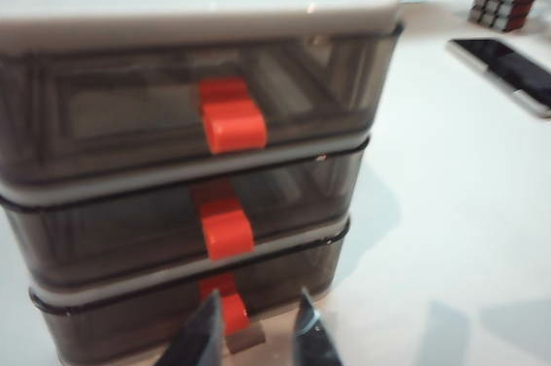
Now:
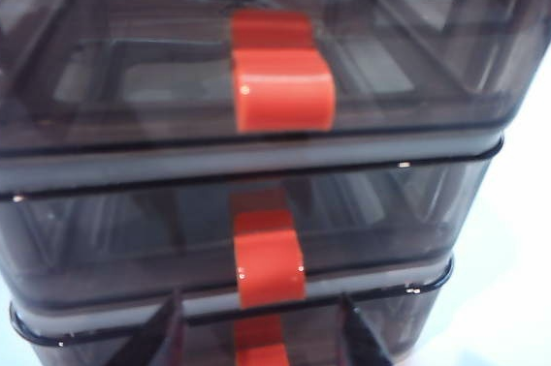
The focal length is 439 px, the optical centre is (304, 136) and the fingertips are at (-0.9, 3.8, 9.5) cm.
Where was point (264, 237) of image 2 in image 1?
[222, 217]
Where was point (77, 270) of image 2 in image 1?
[86, 258]
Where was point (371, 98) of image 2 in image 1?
[288, 118]
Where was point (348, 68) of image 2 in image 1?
[270, 95]
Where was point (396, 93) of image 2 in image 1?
[303, 113]
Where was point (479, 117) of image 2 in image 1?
[354, 125]
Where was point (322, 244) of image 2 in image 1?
[262, 218]
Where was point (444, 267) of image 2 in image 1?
[345, 224]
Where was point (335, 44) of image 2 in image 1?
[259, 76]
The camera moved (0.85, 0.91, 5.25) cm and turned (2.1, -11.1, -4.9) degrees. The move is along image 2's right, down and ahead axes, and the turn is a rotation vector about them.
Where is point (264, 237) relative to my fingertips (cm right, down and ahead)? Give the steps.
In image 1: (222, 217)
Lens distortion: small
With the camera's turn undone = (222, 217) rotated by (-2.1, 11.1, 4.9) degrees = (300, 228)
Shift in x = 300 - 264 = 36 px
Pixels from centre = 300 - 304 = -4 px
Depth = (focal length * move right - pixels from centre * move ahead) / shift = (439 * 0.85 - (-4) * 5.25) / 36 = (373.15 - (-21)) / 36 = 394.15 / 36 = 10.9 cm
Right of the camera = (x - centre x) * depth / focal length = (264 - 304) * 10.9 / 439 = -1.0 cm
Down from the camera = (y - centre y) * depth / focal length = (237 - 136) * 10.9 / 439 = 2.5 cm
From the fingertips = (right, down, depth) - fingertips = (-1.0, 2.5, 10.9) - (-0.9, 3.8, 9.5) = (-0.1, -1.3, 1.4) cm
Would closing now pinch that exact spot? no
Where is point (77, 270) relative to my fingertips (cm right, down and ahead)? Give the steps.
In image 1: (86, 258)
Lens distortion: small
With the camera's turn undone = (86, 258) rotated by (-2.1, 11.1, 4.9) degrees = (173, 251)
Shift in x = 173 - 77 = 96 px
Pixels from centre = 173 - 304 = -131 px
Depth = (focal length * move right - pixels from centre * move ahead) / shift = (439 * 0.85 - (-131) * 5.25) / 96 = (373.15 - (-687.75)) / 96 = 1060.9 / 96 = 11.1 cm
Right of the camera = (x - centre x) * depth / focal length = (77 - 304) * 11.1 / 439 = -5.7 cm
Down from the camera = (y - centre y) * depth / focal length = (270 - 136) * 11.1 / 439 = 3.4 cm
From the fingertips = (right, down, depth) - fingertips = (-5.7, 3.4, 11.1) - (-0.9, 3.8, 9.5) = (-4.8, -0.4, 1.6) cm
Would closing now pinch that exact spot? maybe
